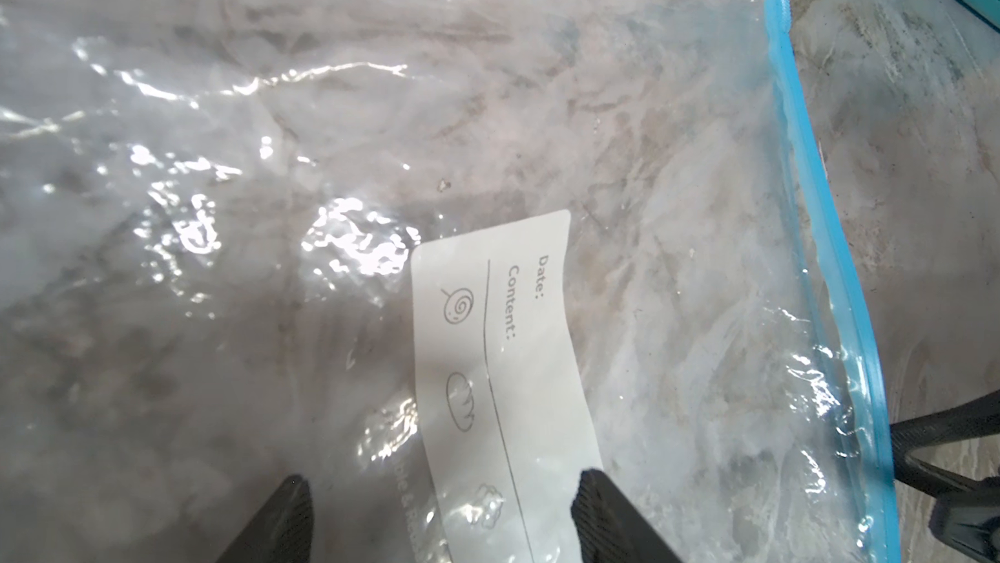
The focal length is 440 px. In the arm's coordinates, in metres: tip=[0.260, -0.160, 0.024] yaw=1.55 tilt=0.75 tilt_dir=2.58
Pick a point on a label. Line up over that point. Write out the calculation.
Label: at (508, 434)
Spot straight below the gripper: (408, 483)
Gap right in the image ≈ 0.030 m
Gap up in the image ≈ 0.008 m
Image right, in the arm's axes = (cos(yaw), sin(yaw)) = (cos(1.55), sin(1.55)) = (0.021, 1.000)
Image up, in the arm's axes = (-sin(yaw), cos(yaw)) = (-1.000, 0.021)
Move = gap right × image right + gap up × image up = 0.030 × (0.021, 1.000) + 0.008 × (-1.000, 0.021) = (-0.007, 0.030) m
New position = tip + move = (0.260, -0.160) + (-0.007, 0.030) = (0.253, -0.130) m
Length of the move = √((-0.007)² + 0.030²) = 0.031 m
Lined up before moving (within 0.02 m)? 0.031 ≥ 0.02, so no
